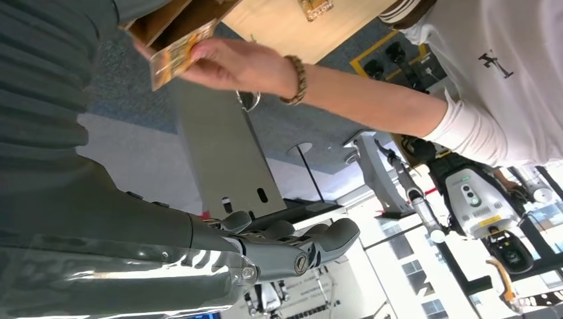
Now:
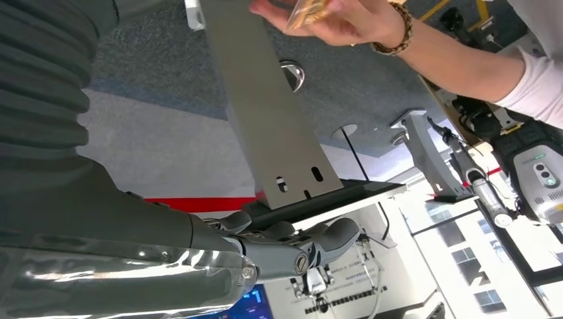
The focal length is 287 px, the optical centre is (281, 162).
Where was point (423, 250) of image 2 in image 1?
[374, 264]
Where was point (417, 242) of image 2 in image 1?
[368, 256]
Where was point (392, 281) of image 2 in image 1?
[344, 295]
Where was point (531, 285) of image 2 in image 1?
[467, 294]
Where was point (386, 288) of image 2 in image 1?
[339, 302]
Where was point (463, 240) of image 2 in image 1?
[412, 253]
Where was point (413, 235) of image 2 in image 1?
[365, 249]
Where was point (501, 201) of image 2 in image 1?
[436, 218]
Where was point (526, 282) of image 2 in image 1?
[463, 291]
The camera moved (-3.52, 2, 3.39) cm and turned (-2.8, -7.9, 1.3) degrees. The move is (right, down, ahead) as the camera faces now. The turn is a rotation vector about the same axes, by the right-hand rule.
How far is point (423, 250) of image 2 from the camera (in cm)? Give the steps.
In image 1: (374, 264)
Lens distortion: small
Without the rotation = (374, 264) rotated by (2.8, 7.9, -1.3) degrees = (420, 251)
Parallax in x = 420 − 423 = -3 px, too small to triangulate
Depth by eye ≈ 482.1 cm
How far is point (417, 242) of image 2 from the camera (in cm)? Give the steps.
In image 1: (368, 256)
Lens distortion: small
Without the rotation = (368, 256) rotated by (2.8, 7.9, -1.3) degrees = (414, 243)
Parallax in x = 414 − 417 = -3 px, too small to triangulate
Depth by eye ≈ 491.1 cm
